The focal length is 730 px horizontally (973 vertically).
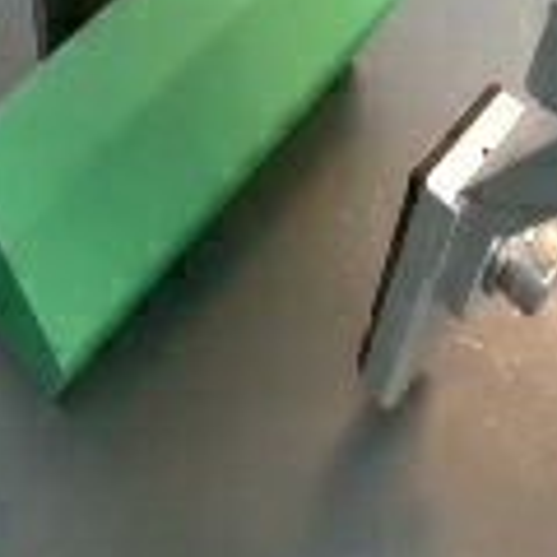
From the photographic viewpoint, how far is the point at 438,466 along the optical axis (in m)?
0.134

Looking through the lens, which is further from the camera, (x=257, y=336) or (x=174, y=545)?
(x=257, y=336)

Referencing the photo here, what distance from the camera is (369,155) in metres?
0.172

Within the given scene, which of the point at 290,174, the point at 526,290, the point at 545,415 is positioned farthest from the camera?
the point at 290,174

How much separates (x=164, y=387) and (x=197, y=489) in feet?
0.059

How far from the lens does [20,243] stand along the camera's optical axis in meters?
0.114

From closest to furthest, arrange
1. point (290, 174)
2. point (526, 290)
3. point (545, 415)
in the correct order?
1. point (526, 290)
2. point (545, 415)
3. point (290, 174)

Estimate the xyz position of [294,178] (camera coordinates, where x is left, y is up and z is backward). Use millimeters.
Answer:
(-3, 17, -168)

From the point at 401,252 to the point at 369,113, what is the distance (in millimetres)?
64

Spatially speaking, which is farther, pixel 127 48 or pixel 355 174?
pixel 355 174

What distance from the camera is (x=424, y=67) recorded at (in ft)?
0.614

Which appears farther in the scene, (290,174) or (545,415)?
(290,174)

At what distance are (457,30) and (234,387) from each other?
0.098 metres

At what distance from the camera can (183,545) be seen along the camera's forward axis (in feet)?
0.410

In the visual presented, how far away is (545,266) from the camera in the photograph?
0.392 feet

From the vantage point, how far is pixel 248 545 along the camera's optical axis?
0.126m

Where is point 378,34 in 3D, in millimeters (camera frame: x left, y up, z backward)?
(-25, 46, -192)

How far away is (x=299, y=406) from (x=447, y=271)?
0.117 ft

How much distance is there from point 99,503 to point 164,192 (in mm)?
44

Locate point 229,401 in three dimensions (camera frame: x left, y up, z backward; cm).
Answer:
(1.0, -1.8, -14.0)

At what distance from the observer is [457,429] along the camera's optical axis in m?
0.138

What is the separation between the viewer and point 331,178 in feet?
0.552
